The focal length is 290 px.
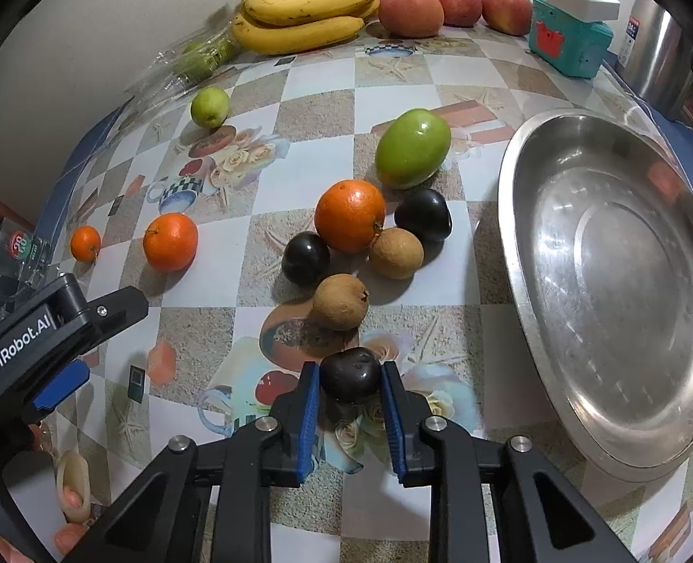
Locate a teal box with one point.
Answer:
(567,40)

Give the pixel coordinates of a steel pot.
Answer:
[661, 64]

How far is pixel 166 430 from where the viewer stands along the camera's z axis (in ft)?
0.46

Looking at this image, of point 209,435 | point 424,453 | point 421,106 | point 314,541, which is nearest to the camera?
point 424,453

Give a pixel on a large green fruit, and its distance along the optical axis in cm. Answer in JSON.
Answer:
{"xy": [413, 148], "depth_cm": 13.5}

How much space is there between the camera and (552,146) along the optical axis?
0.437 feet

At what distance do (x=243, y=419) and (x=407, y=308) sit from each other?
105mm

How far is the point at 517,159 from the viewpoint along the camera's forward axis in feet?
0.39

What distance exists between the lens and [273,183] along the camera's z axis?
183mm

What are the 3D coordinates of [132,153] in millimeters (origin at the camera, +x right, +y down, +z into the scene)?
(-268, -166, 259)

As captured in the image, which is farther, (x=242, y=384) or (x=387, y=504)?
(x=242, y=384)

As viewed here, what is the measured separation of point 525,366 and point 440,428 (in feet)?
0.25

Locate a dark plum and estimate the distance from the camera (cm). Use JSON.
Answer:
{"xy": [350, 374], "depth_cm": 11.5}

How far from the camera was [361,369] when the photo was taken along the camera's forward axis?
0.380ft

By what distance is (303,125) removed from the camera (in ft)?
0.65

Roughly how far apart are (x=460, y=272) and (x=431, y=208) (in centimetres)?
3.7

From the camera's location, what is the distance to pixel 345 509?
0.359ft

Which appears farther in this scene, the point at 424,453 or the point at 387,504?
the point at 387,504

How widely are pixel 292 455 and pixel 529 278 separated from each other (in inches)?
5.02

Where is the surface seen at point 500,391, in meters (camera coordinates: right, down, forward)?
(0.074, 0.052, 0.115)

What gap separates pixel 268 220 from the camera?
0.17m

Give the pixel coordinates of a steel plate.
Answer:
(628, 373)
